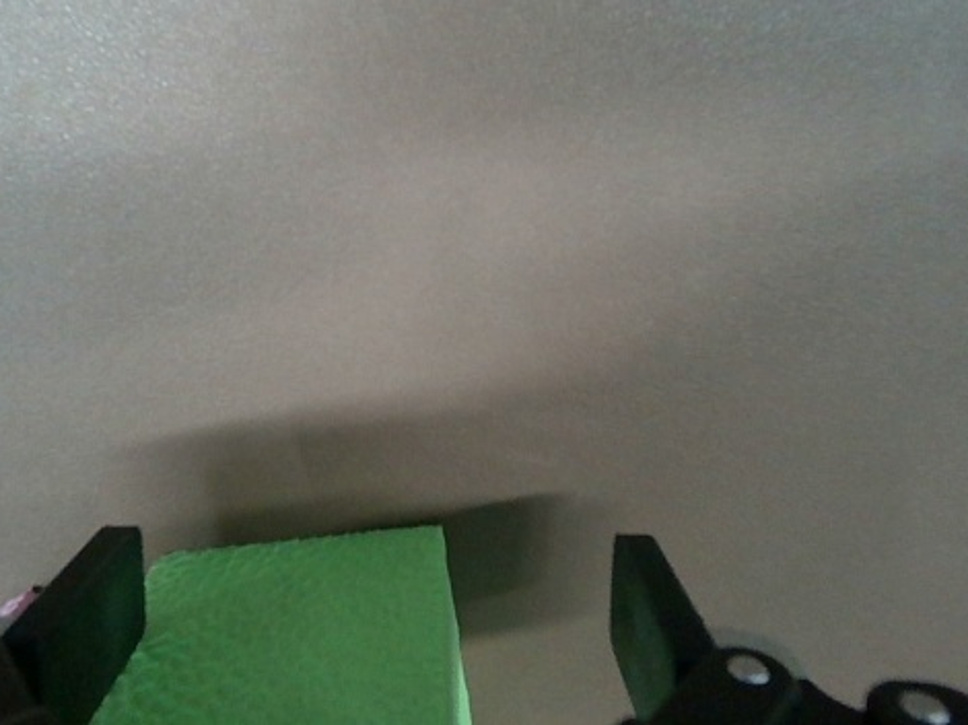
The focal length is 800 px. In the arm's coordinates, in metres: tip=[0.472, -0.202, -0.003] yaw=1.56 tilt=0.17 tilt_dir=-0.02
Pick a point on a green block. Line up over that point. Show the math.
Green block: at (309, 645)
Spot straight below the gripper: (379, 562)
Gap right in the picture ≈ -0.009 m
Gap up in the picture ≈ 0.008 m (as if seen from straight overhead; perspective puts the point's pixel below the landing spot)
Picture right, in the arm's axes = (cos(yaw), sin(yaw)) = (cos(1.56), sin(1.56)) = (0.011, 1.000)
Picture up, in the arm's axes = (-sin(yaw), cos(yaw)) = (-1.000, 0.011)
Move = gap right × picture right + gap up × picture up = -0.009 × (0.011, 1.000) + 0.008 × (-1.000, 0.011) = (-0.008, -0.009) m
Target = tip + move = (0.472, -0.202) + (-0.008, -0.009) = (0.464, -0.211) m
Length of the move = √((-0.008)² + (-0.009)²) = 0.012 m
Lined up to begin with (within 0.02 m)? 0.012 < 0.02, so yes
